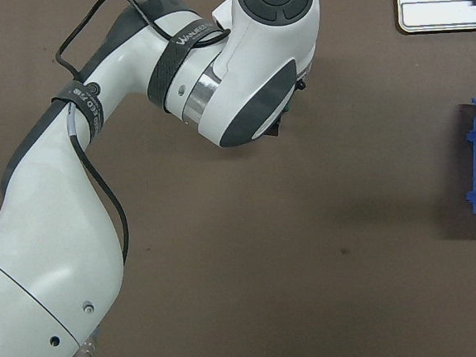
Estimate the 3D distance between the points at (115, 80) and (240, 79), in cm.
11.6
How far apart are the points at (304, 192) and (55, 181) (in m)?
0.468
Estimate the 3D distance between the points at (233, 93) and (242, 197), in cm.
35.1
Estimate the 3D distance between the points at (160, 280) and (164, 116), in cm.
24.1
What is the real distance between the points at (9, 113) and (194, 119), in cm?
43.1
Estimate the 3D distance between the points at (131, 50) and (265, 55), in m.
0.126
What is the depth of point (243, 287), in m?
0.836
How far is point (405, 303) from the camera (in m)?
0.834
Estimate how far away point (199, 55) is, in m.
0.524
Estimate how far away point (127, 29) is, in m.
0.533
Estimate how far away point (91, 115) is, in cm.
50.2
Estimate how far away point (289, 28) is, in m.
0.500
